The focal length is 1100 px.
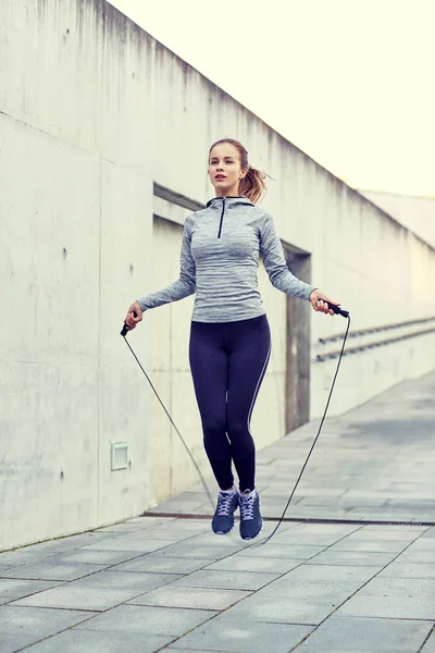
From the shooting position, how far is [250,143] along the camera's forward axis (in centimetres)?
1234

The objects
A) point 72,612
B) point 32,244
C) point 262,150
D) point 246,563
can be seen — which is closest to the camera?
point 72,612

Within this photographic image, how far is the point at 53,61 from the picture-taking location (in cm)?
786

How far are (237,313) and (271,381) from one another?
8.71 metres

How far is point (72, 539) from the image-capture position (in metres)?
7.77

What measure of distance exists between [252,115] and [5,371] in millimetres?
6184

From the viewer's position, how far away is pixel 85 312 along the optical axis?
828cm

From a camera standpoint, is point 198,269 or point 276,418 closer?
point 198,269

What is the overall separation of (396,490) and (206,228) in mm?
5376

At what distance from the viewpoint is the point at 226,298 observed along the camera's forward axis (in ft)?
16.8

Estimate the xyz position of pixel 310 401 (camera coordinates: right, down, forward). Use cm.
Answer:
(124, 99, 1465)

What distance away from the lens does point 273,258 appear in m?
5.26

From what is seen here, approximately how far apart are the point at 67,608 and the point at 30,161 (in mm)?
3589

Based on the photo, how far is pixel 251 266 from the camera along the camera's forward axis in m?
5.21

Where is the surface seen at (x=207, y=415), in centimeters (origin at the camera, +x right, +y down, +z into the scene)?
(-5, 41, 509)

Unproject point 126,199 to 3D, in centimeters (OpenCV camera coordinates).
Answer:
(-75, -104, 902)

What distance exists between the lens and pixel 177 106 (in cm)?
1014

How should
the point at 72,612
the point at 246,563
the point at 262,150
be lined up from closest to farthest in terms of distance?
the point at 72,612, the point at 246,563, the point at 262,150

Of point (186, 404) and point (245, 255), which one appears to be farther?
point (186, 404)

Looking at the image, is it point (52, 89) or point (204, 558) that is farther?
point (52, 89)

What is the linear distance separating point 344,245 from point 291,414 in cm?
303

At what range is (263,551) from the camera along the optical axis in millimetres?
6922

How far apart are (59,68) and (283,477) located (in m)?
4.84
